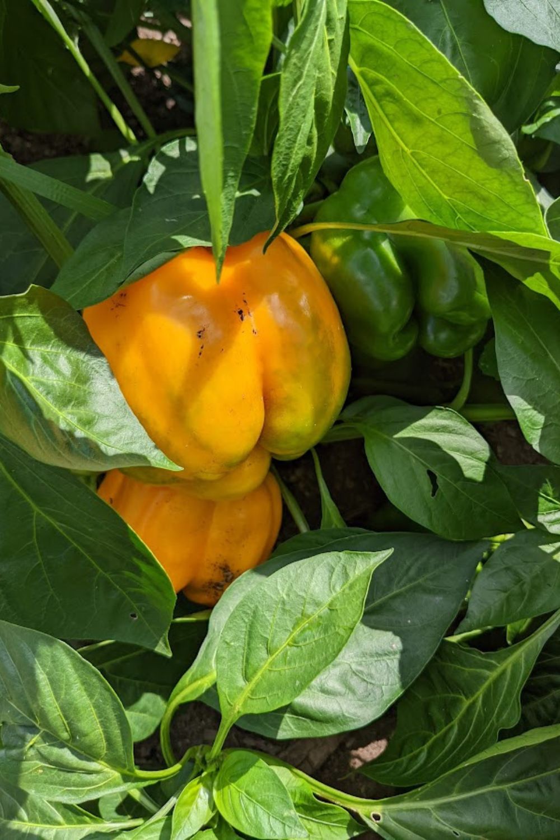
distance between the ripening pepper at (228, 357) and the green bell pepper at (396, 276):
3 inches.
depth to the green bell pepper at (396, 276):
17 inches.
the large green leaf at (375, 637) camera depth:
17 inches.
